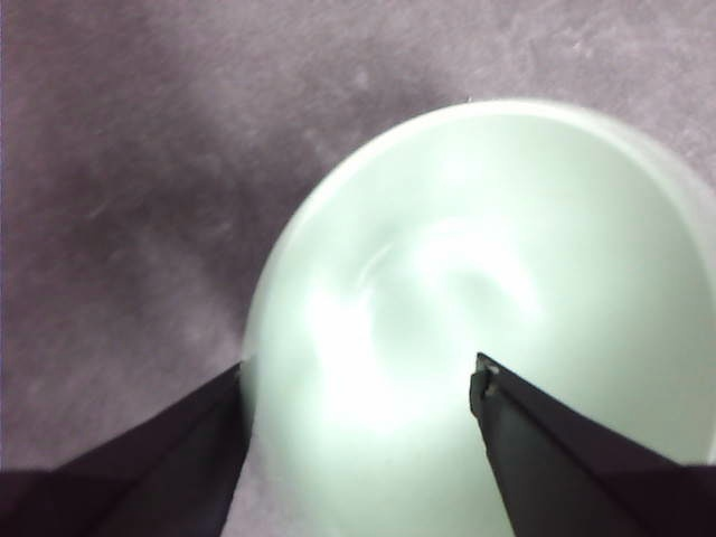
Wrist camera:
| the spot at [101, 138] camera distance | 8 inches |
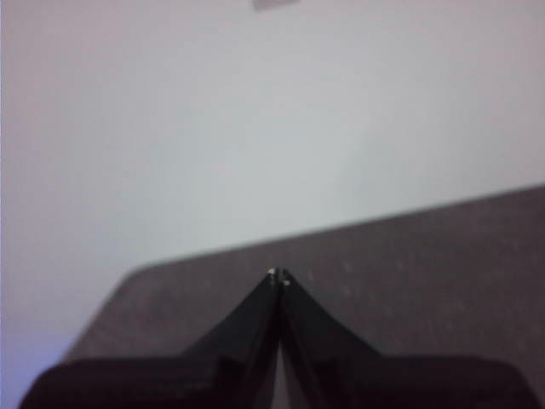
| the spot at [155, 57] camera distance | 29 inches |
